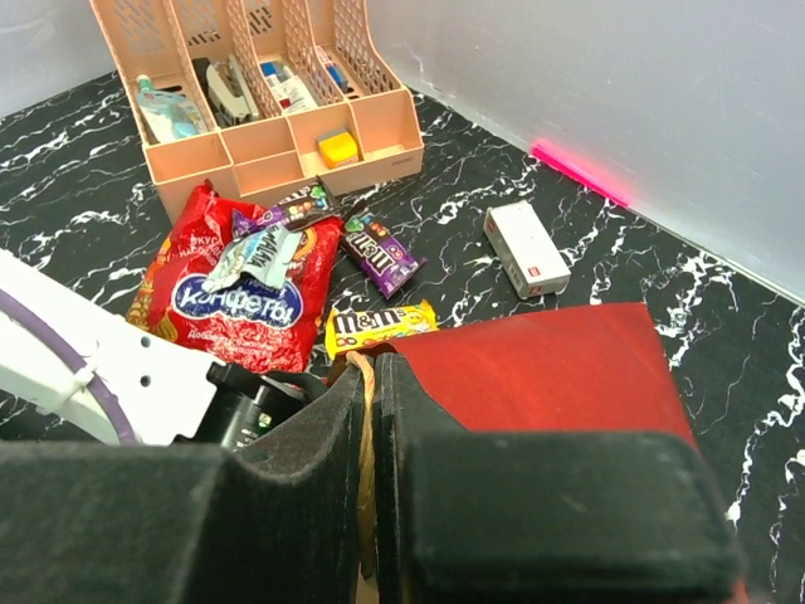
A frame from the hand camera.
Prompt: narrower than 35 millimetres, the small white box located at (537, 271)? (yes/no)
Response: No

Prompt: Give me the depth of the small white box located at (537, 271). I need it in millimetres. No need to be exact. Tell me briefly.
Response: Roughly 547 millimetres from the viewpoint.

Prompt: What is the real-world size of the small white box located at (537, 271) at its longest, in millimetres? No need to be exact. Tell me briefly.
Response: Around 119 millimetres, longest side.

